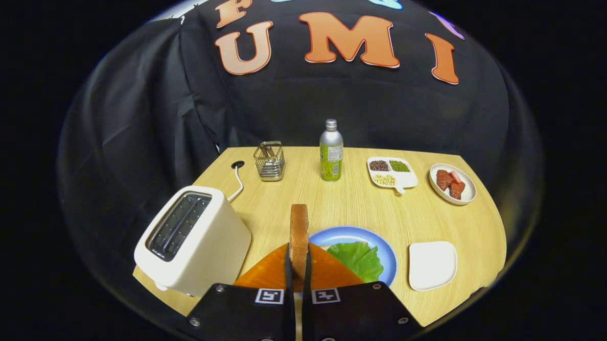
How far does the camera sit from point (x=258, y=132) in millimetres?
818mm.
How much distance separates the camera from point (x=345, y=198) in millimetres?
436mm.
Point (x=410, y=162) or point (x=270, y=292), farther from camera?
Point (x=410, y=162).
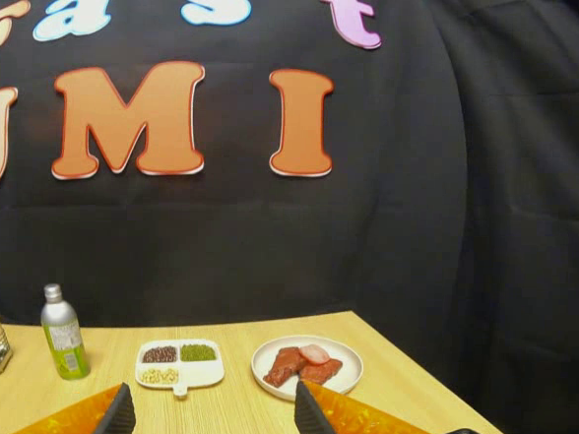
How far does the camera sit from point (x=306, y=250) in millimetres?
792mm.
How much distance separates the camera from point (x=119, y=271) in millimetres?
672mm.
Point (x=350, y=298) or point (x=151, y=128), farther from camera?
Point (x=350, y=298).
